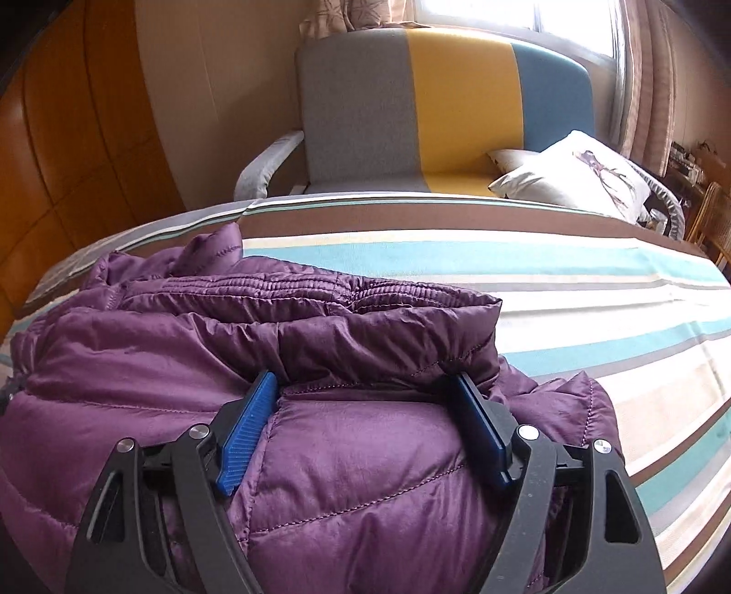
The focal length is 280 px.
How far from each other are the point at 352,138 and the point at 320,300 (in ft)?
2.735

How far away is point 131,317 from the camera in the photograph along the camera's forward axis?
0.116 meters

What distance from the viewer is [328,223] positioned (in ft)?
0.854

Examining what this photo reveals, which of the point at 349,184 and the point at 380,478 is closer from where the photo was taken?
the point at 380,478

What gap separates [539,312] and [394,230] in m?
0.143

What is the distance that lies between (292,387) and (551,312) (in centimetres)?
17.5

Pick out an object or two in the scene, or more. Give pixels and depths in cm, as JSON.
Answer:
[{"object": "white cushion", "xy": [585, 174], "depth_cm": 43.7}, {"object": "jacket", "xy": [229, 347], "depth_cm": 11.5}, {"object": "bedspread", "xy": [548, 283], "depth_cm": 18.6}]

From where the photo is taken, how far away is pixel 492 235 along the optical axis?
234 mm

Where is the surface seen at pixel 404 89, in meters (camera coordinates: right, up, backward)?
(0.113, 0.667, -0.670)

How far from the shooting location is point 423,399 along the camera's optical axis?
0.358ft

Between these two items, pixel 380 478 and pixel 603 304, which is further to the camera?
pixel 603 304

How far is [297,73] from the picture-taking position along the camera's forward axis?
2.140ft

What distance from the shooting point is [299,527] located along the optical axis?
0.200 feet

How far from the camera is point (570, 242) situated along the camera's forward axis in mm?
219

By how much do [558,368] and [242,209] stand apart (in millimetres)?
345

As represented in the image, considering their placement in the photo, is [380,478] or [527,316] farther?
[527,316]

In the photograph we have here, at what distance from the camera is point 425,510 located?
2.57 inches

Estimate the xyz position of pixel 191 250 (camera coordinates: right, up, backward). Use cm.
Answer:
(-13.7, 4.3, -18.3)
